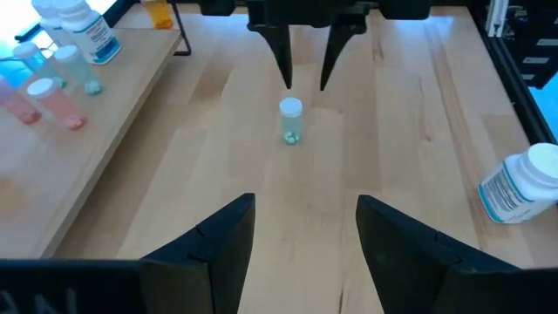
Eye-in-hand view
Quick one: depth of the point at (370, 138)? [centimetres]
I'd say 37.3 centimetres.
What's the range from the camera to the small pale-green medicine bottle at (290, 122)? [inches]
That's 13.3 inches.
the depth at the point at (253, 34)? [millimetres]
Its depth is about 538 millimetres.
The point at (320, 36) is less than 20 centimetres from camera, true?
Nope
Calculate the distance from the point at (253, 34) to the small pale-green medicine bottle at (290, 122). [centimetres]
~28.7 centimetres
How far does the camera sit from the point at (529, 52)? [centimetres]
Its depth is about 58.2 centimetres.
